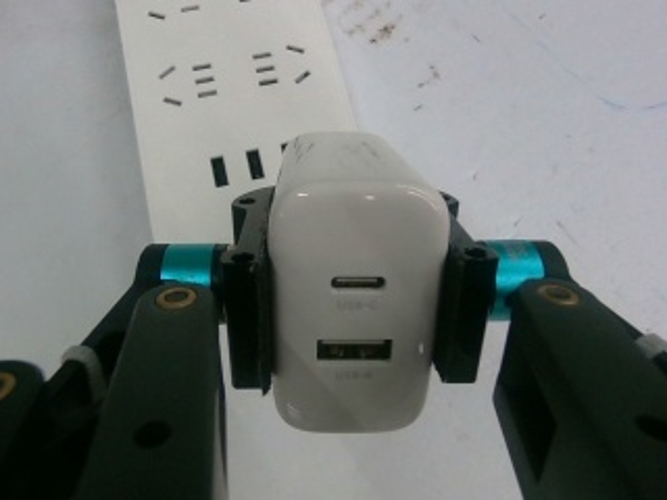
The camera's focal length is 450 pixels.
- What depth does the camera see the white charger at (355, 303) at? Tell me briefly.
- The distance between the lens and the white charger at (355, 303) is 8.5cm.
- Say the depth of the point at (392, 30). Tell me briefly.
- Seen from the camera, the point at (392, 30) lies at a depth of 23.1cm.
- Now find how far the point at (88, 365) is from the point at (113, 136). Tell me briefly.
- The direct distance between the point at (113, 136) and the point at (88, 365) works out to 16.7cm.
